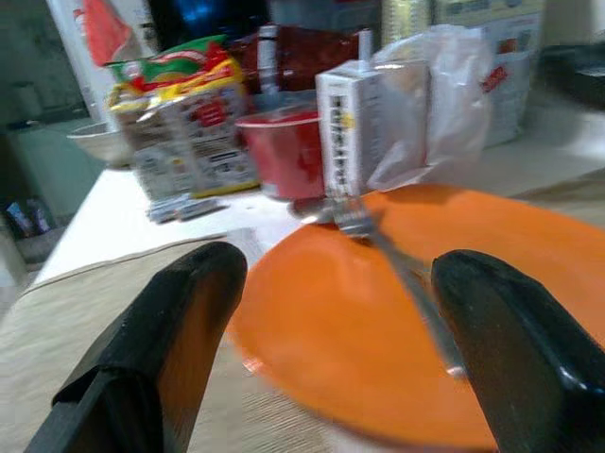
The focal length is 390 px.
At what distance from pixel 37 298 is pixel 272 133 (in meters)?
0.23

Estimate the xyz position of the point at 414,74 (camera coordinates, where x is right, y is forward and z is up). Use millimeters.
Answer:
(83, 295, 117)

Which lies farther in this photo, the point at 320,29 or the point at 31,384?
the point at 320,29

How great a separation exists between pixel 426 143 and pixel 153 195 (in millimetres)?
305

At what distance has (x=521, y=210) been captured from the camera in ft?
0.90

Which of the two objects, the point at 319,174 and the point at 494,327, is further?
the point at 319,174

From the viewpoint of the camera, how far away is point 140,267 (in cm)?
31.0

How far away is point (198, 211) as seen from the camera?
39.6 centimetres

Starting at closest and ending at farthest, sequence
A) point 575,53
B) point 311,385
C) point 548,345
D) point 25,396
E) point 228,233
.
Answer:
point 548,345, point 311,385, point 25,396, point 228,233, point 575,53

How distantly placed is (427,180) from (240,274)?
249 millimetres

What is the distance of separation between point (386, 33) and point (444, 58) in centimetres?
15.9

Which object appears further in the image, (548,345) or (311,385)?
(311,385)

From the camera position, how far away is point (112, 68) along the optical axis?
487 millimetres

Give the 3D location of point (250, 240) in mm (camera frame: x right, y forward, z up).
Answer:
(-48, 327, -12)

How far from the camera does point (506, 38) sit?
38.2cm

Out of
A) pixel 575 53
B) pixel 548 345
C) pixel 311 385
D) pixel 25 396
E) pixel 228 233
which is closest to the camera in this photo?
pixel 548 345

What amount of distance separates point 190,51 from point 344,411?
45.9cm

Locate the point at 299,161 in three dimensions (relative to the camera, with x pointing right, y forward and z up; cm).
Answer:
(-0.7, 36.9, 6.1)

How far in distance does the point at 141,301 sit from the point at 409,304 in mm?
169

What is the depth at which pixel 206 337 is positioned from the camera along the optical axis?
83 mm

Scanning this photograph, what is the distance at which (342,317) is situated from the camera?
21.2 cm

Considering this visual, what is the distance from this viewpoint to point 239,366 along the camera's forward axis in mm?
197

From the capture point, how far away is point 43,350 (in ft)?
0.77
